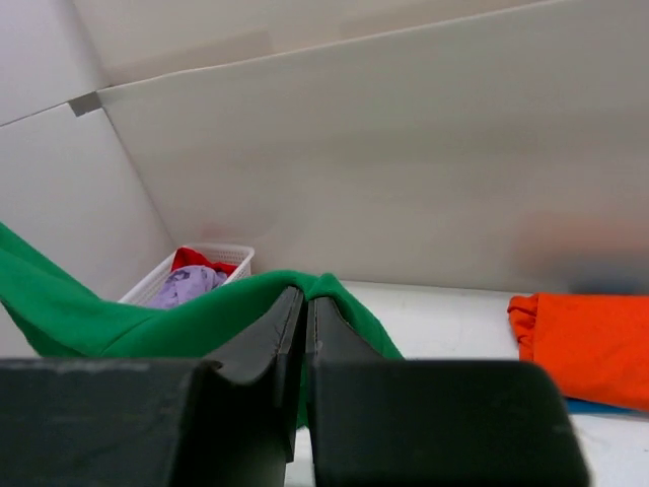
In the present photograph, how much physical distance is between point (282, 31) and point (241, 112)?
175 millimetres

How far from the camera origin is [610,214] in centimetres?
69.2

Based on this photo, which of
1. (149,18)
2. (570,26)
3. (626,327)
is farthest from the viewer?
(149,18)

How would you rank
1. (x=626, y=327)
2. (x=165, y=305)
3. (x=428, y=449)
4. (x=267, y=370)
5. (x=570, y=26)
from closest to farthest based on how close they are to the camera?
(x=428, y=449)
(x=267, y=370)
(x=570, y=26)
(x=626, y=327)
(x=165, y=305)

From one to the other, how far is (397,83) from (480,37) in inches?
5.66

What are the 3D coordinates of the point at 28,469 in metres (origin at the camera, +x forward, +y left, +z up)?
(0.030, 0.023, -0.017)

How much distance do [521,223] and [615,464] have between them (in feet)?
1.341

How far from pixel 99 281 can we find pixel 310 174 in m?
0.566

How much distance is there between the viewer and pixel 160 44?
0.813 m

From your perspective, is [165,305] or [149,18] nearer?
[149,18]

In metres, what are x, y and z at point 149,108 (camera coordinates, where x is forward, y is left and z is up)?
(0.881, 0.392, 0.316)

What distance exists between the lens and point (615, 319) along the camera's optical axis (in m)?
0.670

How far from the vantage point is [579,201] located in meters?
0.697

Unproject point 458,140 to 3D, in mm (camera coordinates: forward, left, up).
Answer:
(704, -239, 194)

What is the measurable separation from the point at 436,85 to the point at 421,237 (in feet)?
1.036

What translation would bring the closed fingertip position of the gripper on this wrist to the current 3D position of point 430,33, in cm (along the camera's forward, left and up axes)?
(47.1, -17.3, 35.6)

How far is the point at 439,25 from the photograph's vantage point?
0.610 metres

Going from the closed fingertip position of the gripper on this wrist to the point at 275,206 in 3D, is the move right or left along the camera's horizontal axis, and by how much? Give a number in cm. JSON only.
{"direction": "left", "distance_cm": 11.0}

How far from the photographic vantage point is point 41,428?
0.032 metres

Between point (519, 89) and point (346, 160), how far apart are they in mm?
328

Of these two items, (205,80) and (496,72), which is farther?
(205,80)

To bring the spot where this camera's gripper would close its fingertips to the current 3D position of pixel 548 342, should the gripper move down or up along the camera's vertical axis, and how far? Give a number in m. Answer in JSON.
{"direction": "down", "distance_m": 0.143}

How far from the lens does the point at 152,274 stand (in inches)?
40.82

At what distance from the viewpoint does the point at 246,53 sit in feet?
2.496

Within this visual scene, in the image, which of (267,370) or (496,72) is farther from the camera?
(496,72)

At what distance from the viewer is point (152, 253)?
1.090 m

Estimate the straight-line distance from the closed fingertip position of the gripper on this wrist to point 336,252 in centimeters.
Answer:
80.9
